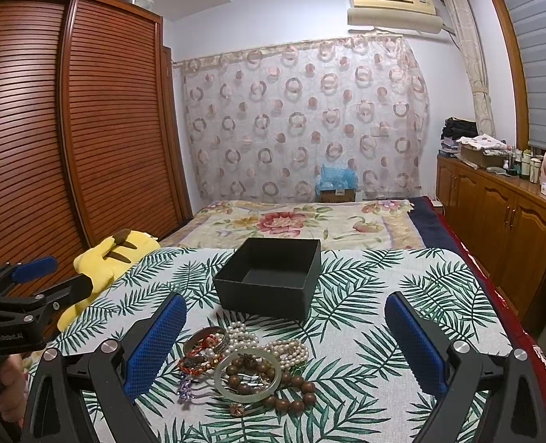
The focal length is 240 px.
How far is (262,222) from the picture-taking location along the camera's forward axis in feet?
4.545

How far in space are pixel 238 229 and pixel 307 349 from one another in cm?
110.0

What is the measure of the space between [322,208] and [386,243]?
1.824ft

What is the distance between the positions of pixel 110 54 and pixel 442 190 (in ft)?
8.518

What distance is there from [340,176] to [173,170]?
54.55 inches

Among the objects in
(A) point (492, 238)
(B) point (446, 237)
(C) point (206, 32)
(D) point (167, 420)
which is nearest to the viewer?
(D) point (167, 420)

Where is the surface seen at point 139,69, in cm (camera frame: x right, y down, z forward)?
(-75.0, -84.3, 100.9)

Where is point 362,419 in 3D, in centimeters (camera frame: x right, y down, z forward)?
(8.0, 18.3, 15.9)

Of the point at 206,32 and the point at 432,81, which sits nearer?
the point at 432,81

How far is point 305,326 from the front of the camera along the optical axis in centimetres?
29.1

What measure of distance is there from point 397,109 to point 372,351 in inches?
84.39

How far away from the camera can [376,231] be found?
1.105 m

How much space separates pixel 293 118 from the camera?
2048 millimetres

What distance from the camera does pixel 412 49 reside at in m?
1.526

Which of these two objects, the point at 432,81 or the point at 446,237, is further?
the point at 432,81

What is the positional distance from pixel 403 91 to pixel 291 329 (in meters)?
2.209

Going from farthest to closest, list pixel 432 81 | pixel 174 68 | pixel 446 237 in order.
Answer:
pixel 174 68 → pixel 432 81 → pixel 446 237

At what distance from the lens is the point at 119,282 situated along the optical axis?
0.435 m

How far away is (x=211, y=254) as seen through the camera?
0.499m

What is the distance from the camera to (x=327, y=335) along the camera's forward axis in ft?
0.885

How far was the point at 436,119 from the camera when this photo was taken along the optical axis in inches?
67.74

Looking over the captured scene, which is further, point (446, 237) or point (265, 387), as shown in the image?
point (446, 237)

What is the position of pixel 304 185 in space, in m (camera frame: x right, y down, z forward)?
(0.288, -0.335, 2.252)
